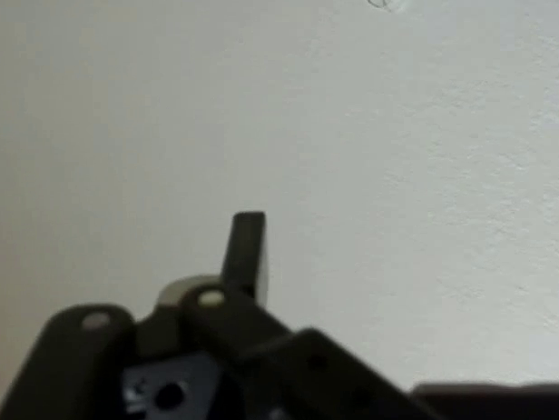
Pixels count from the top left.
### Quick one: depth of point column 293, row 65? Tell me briefly.
Approximately 85.7 cm.

### the depth at point column 497, row 375? Tell me briefly.
Estimated at 81.1 cm.

### What's the distance from my viewpoint to point column 157, row 30? Answer in a sentence.
The camera is 93.6 cm from point column 157, row 30.

### Which is at a greater distance from the camera, point column 259, row 353 or point column 436, row 8? Answer in a sentence.
Point column 436, row 8 is more distant.

### If you measured from the camera, would point column 505, row 101 or point column 42, row 314 be closer? Tell me briefly.
Point column 505, row 101, it seems.

